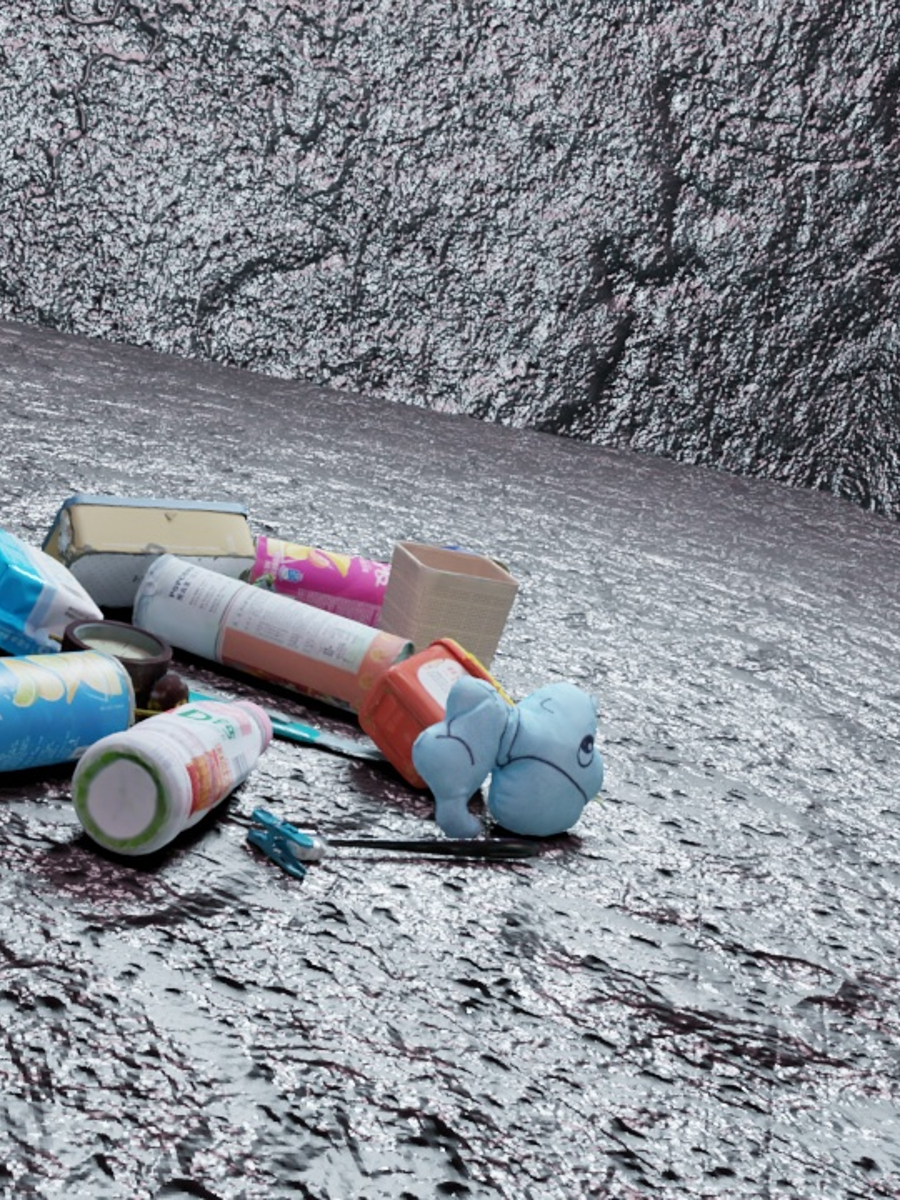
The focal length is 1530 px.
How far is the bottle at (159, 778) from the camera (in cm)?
91.7
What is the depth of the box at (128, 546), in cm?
128.6
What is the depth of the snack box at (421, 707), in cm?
107.4
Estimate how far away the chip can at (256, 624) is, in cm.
119.7
